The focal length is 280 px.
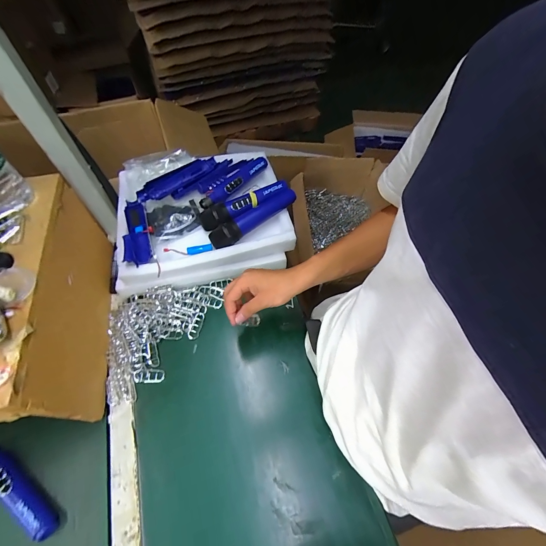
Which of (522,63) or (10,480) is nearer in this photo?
(522,63)

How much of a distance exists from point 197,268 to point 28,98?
36.5 centimetres

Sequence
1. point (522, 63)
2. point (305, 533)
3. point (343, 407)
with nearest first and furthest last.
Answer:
1. point (522, 63)
2. point (343, 407)
3. point (305, 533)

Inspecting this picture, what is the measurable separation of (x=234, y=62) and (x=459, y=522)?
83.67 inches

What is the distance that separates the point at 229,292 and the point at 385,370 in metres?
0.245

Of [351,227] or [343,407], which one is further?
[351,227]

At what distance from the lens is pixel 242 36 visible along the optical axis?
1642 millimetres

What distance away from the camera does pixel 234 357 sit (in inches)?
21.58

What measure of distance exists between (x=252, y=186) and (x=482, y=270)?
1.823ft

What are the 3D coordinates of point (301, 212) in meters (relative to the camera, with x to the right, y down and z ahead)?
(0.109, -0.235, 1.087)

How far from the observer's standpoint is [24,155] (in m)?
0.976

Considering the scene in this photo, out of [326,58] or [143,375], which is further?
[326,58]

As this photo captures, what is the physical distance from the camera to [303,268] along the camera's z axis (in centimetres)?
43.4

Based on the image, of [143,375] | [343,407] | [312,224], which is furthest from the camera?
[312,224]

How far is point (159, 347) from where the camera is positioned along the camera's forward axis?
0.542 meters

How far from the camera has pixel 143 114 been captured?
40.78 inches

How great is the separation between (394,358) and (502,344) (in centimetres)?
11.2

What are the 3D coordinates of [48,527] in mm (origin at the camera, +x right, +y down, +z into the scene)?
(-319, 362, 398)

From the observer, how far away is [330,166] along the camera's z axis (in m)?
1.050

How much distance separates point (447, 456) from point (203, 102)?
202.8cm

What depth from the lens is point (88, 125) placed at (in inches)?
40.36

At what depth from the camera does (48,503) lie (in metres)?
0.422

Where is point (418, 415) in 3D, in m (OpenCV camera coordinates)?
(0.124, 0.121, 0.238)
